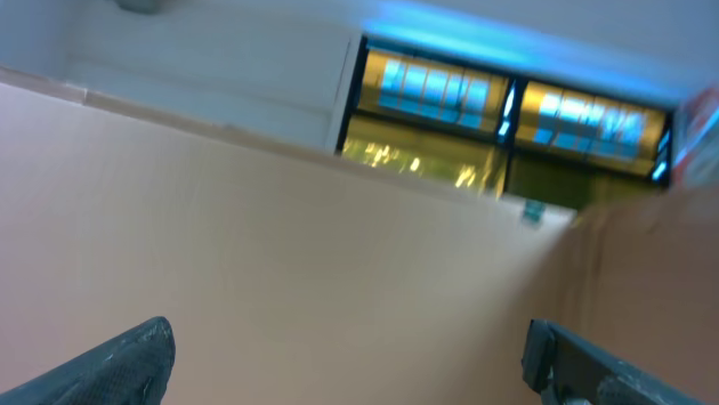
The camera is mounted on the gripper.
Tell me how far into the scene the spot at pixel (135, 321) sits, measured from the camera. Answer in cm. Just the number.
69.1
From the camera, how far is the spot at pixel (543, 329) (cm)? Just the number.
8.9
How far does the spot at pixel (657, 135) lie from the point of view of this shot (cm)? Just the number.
230.8
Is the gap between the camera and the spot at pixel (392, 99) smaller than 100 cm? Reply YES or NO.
NO
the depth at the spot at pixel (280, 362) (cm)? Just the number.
71.3
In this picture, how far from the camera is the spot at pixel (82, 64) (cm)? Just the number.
191.9
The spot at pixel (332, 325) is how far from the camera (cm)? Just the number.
73.6
